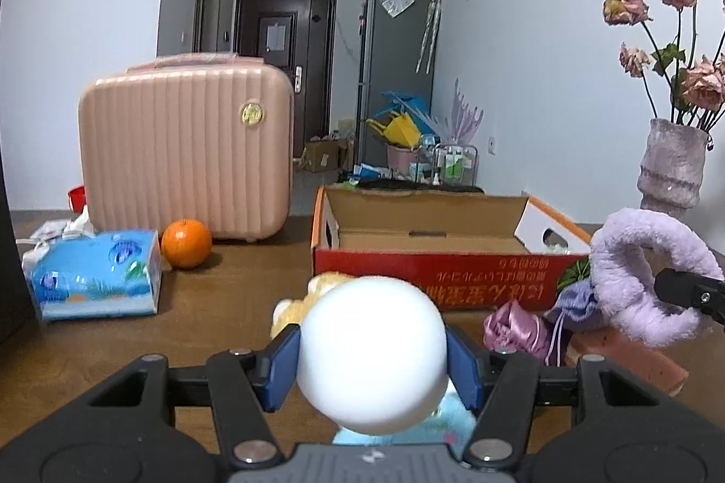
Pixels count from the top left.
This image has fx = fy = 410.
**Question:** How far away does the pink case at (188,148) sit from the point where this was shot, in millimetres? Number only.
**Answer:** 469

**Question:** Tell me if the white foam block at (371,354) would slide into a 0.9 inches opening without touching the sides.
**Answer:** Nope.

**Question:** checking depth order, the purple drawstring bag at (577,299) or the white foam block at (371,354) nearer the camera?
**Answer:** white foam block

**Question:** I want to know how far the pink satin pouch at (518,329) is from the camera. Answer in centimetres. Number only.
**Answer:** 29.0

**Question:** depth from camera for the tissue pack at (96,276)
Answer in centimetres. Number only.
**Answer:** 32.1

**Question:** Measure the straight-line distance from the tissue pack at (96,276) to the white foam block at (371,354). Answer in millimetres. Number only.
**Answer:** 334

